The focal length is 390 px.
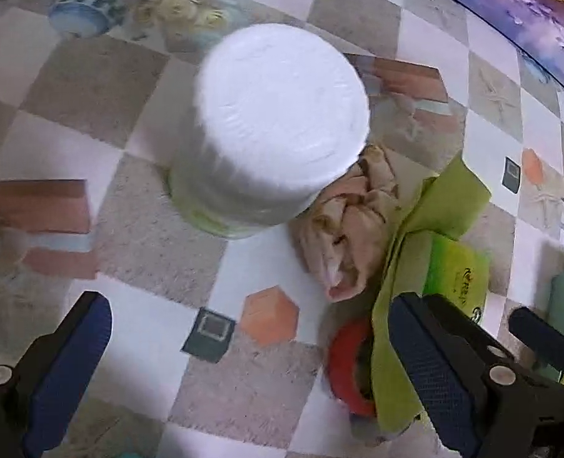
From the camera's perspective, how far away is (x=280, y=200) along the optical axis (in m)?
0.104

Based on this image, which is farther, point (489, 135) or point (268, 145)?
point (489, 135)

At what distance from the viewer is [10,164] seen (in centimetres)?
15.7

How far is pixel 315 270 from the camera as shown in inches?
7.32

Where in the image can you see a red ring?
[346,363]

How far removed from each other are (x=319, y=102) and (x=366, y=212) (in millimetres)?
95

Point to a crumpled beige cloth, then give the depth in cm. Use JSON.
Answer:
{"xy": [349, 232], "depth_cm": 17.7}

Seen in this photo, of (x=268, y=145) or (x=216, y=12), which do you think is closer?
(x=268, y=145)

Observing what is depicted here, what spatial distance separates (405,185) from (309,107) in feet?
0.466

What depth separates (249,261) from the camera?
0.621 ft

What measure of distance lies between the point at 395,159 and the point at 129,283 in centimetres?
16.5

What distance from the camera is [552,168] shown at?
274mm

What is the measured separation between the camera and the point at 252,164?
0.091 m

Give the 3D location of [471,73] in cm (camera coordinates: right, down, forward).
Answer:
(15.1, -11.7, 25.7)

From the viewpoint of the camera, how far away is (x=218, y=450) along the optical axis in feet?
0.564

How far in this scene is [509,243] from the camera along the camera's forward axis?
0.802 feet

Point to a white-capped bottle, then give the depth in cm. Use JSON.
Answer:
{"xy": [274, 126], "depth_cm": 9.3}

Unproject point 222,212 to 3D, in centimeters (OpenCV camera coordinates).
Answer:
(-1.9, -0.5, 12.4)

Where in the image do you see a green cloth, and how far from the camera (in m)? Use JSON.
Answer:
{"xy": [431, 214], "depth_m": 0.182}

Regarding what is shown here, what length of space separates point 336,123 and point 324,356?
135 millimetres
